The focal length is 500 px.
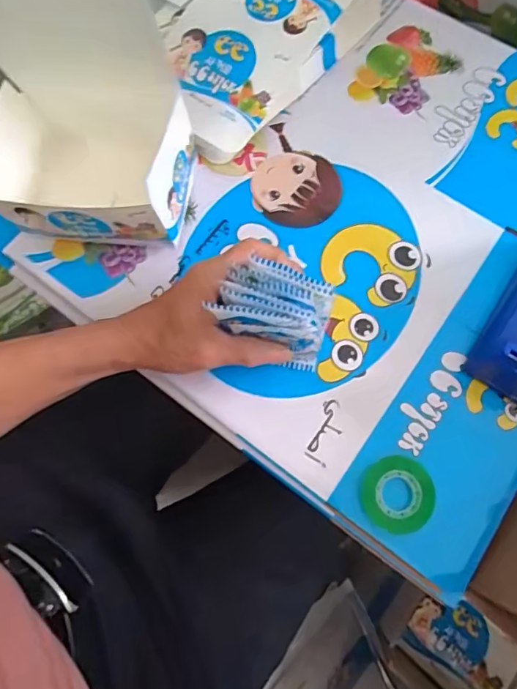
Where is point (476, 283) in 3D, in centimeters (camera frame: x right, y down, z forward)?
(20.0, -5.6, 43.0)

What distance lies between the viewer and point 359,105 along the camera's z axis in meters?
0.504

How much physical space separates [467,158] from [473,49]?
14.3 cm

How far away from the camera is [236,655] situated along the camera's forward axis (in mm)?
452

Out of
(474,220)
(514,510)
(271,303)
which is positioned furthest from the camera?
(474,220)

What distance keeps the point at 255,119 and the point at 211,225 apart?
0.107 m

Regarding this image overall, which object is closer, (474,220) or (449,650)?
(474,220)

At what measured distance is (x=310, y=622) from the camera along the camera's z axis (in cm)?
92.6

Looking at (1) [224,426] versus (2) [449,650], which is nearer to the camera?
(1) [224,426]

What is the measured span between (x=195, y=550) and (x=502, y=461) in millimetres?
282

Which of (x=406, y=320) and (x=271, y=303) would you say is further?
(x=406, y=320)

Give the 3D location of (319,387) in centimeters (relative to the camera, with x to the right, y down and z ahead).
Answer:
(5.4, 3.5, 42.1)

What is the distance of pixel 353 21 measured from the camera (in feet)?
1.598

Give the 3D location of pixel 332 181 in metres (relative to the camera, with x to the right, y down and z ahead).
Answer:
(0.074, -0.162, 0.473)

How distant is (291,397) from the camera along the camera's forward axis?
0.422 metres

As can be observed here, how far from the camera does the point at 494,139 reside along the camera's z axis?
0.472 metres

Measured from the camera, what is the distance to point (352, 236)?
17.91 inches

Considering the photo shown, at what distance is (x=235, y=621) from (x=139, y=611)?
0.270 ft

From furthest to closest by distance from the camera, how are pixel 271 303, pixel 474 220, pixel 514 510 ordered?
pixel 474 220 → pixel 514 510 → pixel 271 303

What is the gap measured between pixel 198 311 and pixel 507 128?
1.230ft

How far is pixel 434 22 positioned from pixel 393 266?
319 millimetres

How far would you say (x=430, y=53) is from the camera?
510 millimetres

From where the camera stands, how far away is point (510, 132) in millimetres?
471
